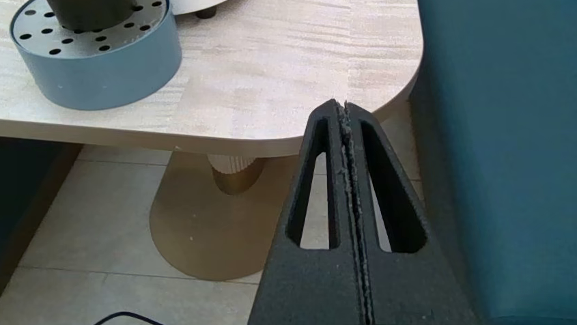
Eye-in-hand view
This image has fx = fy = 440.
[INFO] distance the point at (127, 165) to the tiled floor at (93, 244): 24.3 cm
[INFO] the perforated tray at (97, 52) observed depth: 31.1 cm
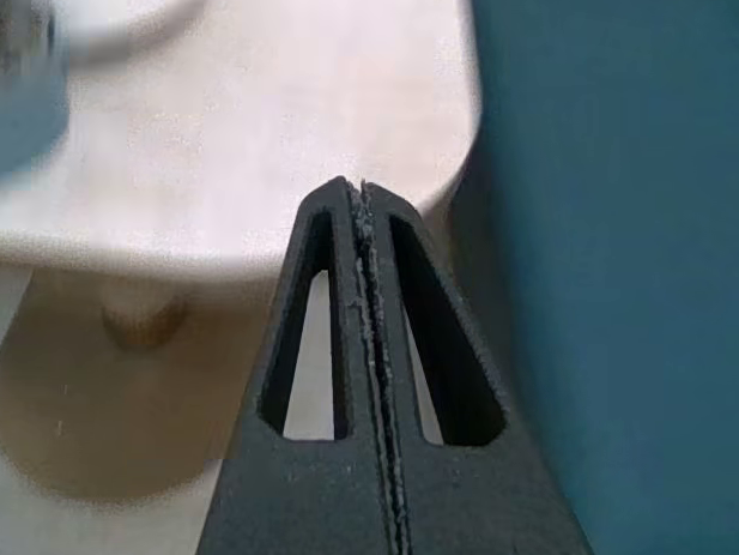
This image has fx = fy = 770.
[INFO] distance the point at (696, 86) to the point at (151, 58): 84.1 cm
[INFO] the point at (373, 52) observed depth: 46.0 cm
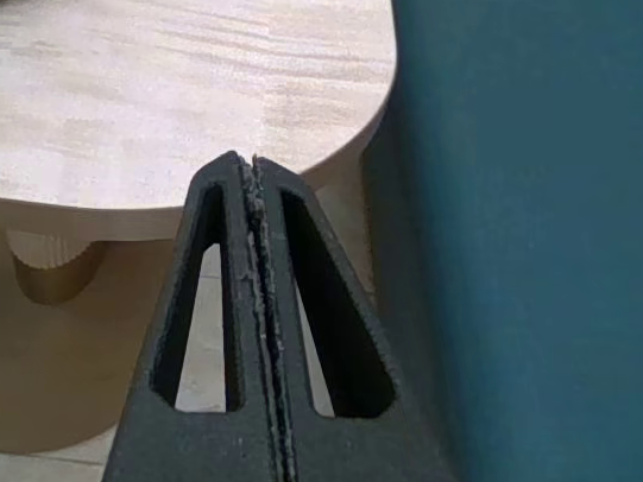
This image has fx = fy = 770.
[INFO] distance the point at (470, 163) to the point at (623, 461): 32.9 cm
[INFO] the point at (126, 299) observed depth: 111.2 cm
